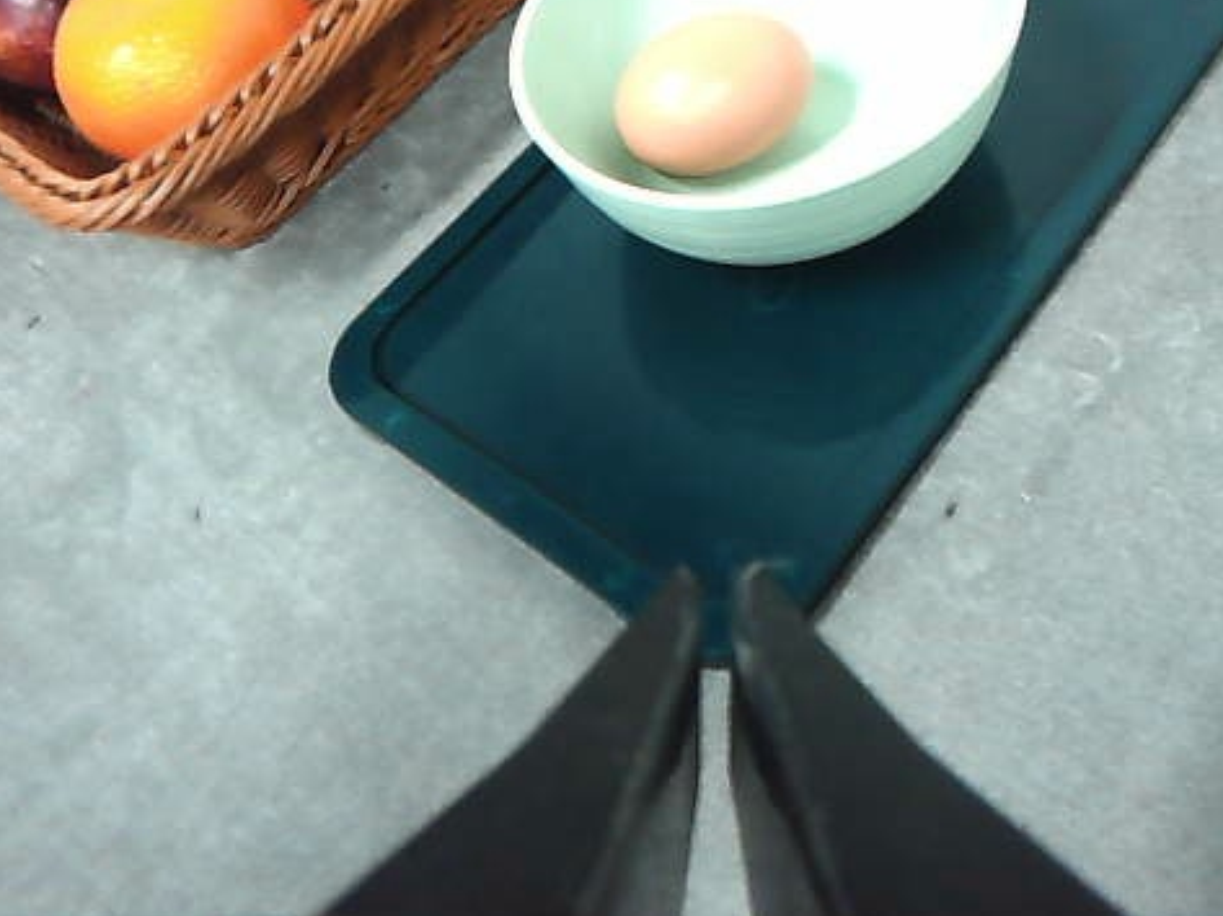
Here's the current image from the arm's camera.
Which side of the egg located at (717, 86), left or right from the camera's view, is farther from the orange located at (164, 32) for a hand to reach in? right
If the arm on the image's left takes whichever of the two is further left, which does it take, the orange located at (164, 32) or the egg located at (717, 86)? the orange
